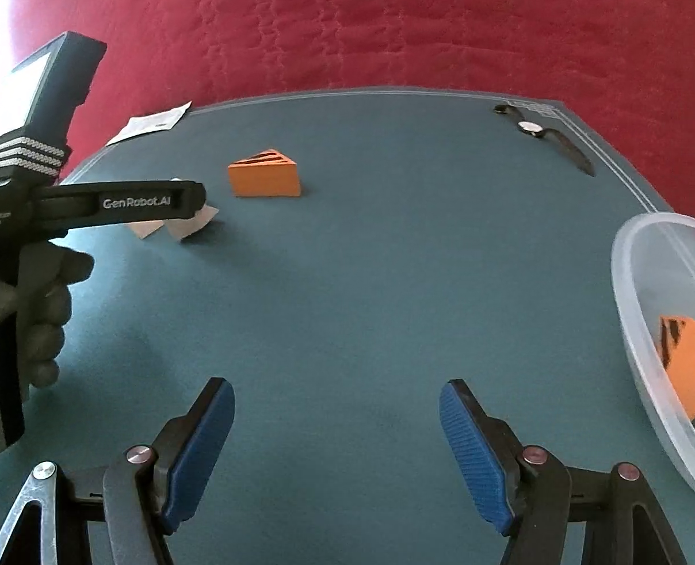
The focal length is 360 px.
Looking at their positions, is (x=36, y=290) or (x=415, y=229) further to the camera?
(x=415, y=229)

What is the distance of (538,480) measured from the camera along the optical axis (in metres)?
0.062

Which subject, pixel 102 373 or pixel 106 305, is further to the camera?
pixel 106 305

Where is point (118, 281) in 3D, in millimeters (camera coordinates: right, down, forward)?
(-164, -1, 219)

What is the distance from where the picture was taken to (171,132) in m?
0.462

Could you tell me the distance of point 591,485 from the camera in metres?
0.062

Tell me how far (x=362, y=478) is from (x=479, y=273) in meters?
0.131

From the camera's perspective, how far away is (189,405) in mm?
149

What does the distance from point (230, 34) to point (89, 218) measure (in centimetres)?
52.0

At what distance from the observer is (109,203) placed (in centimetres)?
13.5

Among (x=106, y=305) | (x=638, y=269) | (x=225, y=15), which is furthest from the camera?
(x=225, y=15)

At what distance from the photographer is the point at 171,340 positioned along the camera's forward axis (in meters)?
0.178

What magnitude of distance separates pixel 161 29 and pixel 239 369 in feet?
2.096

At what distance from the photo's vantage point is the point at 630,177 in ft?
0.932

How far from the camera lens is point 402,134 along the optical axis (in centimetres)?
35.2

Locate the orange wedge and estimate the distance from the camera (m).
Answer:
(265,175), 0.262 m

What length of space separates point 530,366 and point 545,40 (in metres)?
0.548

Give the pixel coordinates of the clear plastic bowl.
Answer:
(638, 267)

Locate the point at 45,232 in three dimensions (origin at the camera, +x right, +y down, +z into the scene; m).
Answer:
(-0.135, -0.024, 0.116)

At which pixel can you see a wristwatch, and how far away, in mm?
(543, 132), 337 mm
